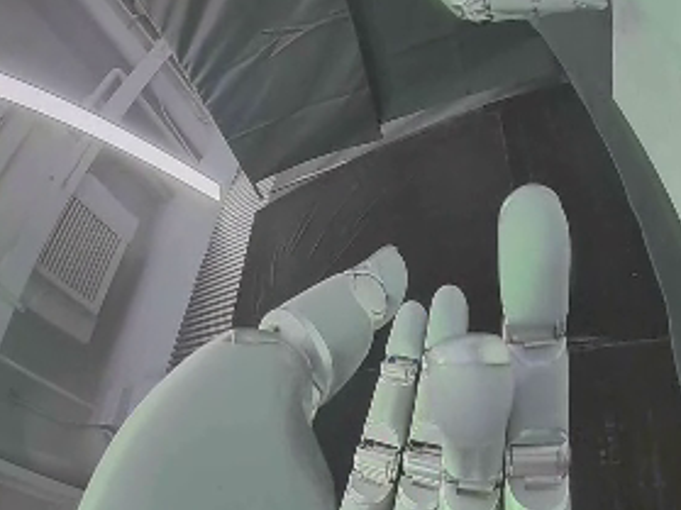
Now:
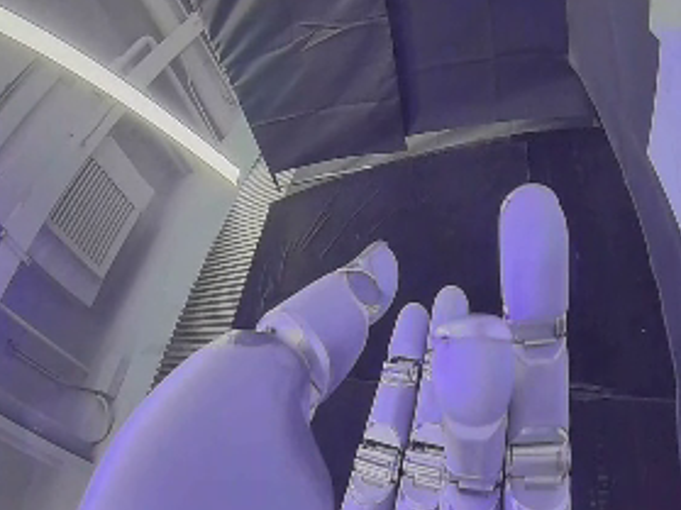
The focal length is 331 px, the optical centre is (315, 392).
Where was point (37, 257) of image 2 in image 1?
[30, 303]
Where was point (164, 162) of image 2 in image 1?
[146, 190]
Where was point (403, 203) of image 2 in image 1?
[385, 191]
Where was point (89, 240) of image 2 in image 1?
[79, 278]
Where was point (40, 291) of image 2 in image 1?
[36, 336]
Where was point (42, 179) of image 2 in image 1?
[28, 225]
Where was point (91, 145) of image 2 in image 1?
[72, 184]
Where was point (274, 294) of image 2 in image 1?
[268, 298]
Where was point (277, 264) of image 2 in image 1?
[267, 271]
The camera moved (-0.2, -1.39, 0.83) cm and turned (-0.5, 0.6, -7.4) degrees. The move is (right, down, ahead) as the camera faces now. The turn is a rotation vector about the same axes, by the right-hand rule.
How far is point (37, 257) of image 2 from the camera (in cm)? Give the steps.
Same point in image 1: (30, 303)
Lens distortion: too large to triangulate
Estimated depth: about 126.4 cm
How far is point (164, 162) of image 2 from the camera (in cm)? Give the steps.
Same point in image 1: (146, 190)
Lens distortion: too large to triangulate
Estimated depth: about 179.6 cm
